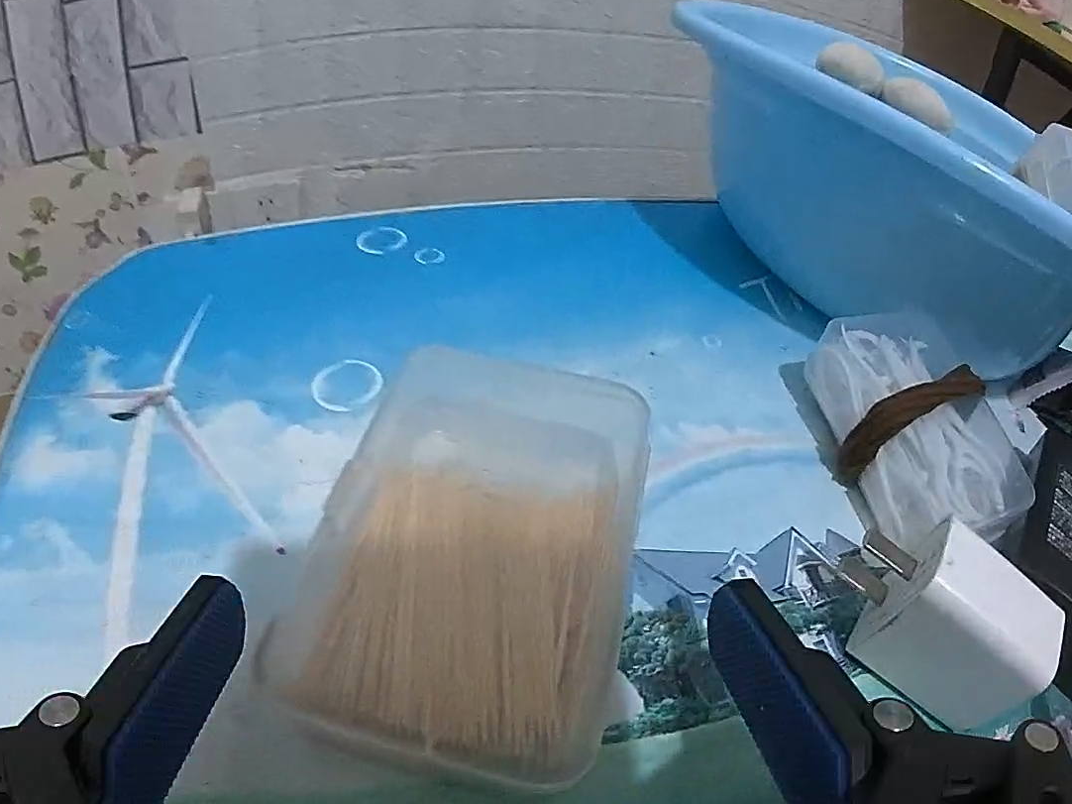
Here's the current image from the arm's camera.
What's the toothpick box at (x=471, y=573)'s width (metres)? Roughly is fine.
0.08 m.
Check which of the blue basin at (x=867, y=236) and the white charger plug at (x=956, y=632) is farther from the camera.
The blue basin.
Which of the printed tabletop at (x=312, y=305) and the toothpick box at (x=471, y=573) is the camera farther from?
The printed tabletop.
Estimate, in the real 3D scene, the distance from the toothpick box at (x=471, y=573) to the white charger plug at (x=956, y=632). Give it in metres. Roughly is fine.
0.11 m.
